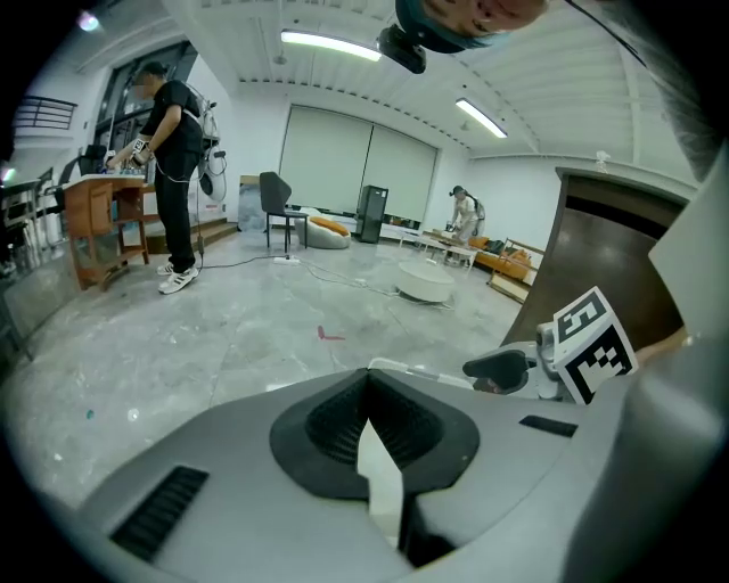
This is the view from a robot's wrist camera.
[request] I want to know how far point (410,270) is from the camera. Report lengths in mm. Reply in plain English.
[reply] In this image, the depth of point (410,270) is roughly 1238 millimeters.
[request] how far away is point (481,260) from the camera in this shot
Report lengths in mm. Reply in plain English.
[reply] The camera is separated from point (481,260) by 3230 millimeters.
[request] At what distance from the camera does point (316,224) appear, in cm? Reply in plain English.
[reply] From where the picture was taken, point (316,224) is about 219.9 centimeters away.
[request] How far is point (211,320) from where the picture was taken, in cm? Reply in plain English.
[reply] The distance between the lens and point (211,320) is 61.1 centimeters.
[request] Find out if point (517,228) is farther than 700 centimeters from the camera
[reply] nope
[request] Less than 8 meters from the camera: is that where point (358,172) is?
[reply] yep
